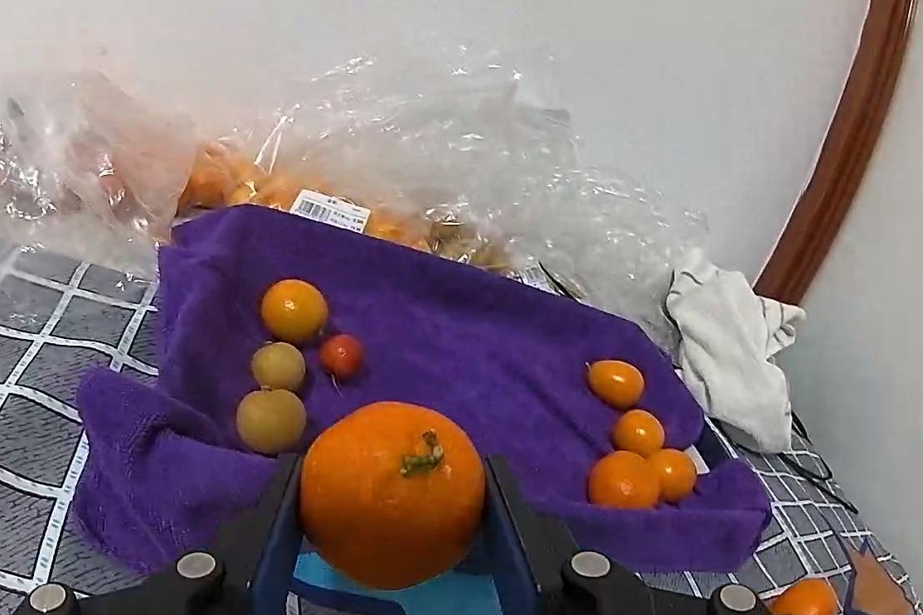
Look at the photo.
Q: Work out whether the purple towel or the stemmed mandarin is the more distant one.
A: The purple towel
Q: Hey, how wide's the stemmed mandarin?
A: 0.040 metres
